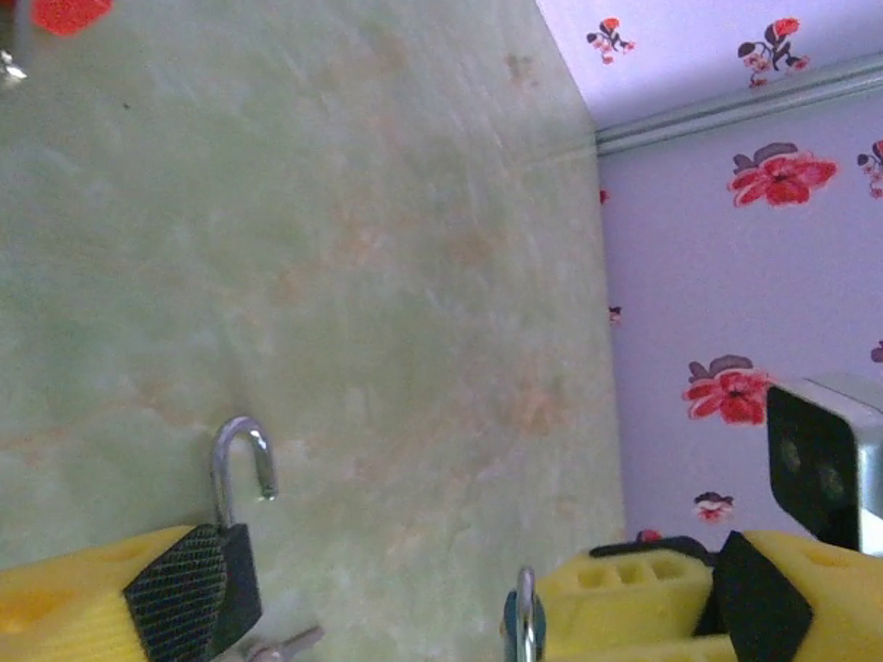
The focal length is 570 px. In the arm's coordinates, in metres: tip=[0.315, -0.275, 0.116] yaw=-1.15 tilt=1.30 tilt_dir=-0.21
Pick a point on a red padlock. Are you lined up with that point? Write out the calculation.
Red padlock: pixel (63, 16)
Spot straight below the gripper: (93, 528)
Error right in the picture: about -0.046 m
Error up in the picture: about 0.113 m
Picture right, in the arm's axes = (cos(yaw), sin(yaw)) = (cos(-1.15), sin(-1.15)) = (0.408, -0.913)
Picture up, in the arm's axes = (-sin(yaw), cos(yaw)) = (0.913, 0.408)
Move = error right * picture right + error up * picture up = -0.046 * (0.408, -0.913) + 0.113 * (0.913, 0.408) = (0.084, 0.088) m
New position = tip + move = (0.315, -0.275) + (0.084, 0.088) = (0.399, -0.187) m
Length of the move = sqrt(0.084^2 + 0.088^2) = 0.122 m
Lined up (within 0.02 m)? 0.122 >= 0.02, so no
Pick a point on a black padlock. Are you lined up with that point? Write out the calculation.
Black padlock: pixel (240, 611)
Spot straight below the gripper: (93, 528)
Error right in the picture: about 0.038 m
Error up in the picture: about -0.019 m
Picture right, in the arm's axes = (cos(yaw), sin(yaw)) = (cos(-1.15), sin(-1.15)) = (0.408, -0.913)
Picture up, in the arm's axes = (-sin(yaw), cos(yaw)) = (0.913, 0.408)
Move = error right * picture right + error up * picture up = 0.038 * (0.408, -0.913) + (-0.019) * (0.913, 0.408) = (-0.002, -0.042) m
New position = tip + move = (0.315, -0.275) + (-0.002, -0.042) = (0.313, -0.317) m
Length of the move = sqrt((-0.002)^2 + (-0.042)^2) = 0.042 m
Lined up (within 0.02 m)? 0.042 >= 0.02, so no
